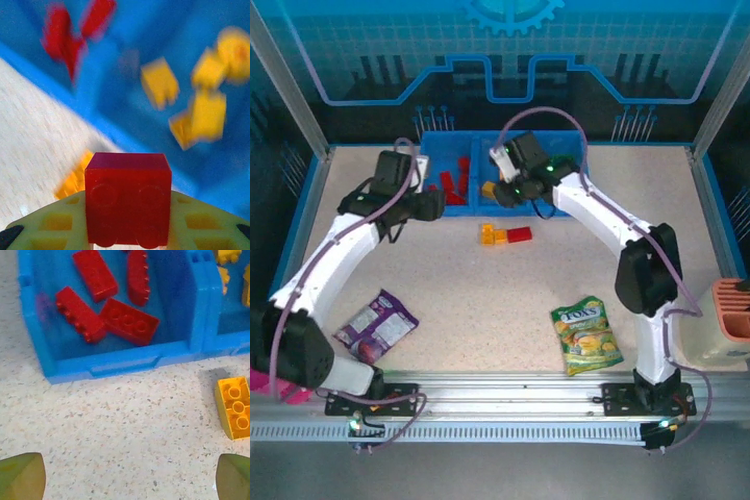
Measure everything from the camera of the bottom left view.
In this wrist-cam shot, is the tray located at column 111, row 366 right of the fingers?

no

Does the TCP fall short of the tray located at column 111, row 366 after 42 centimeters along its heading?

no

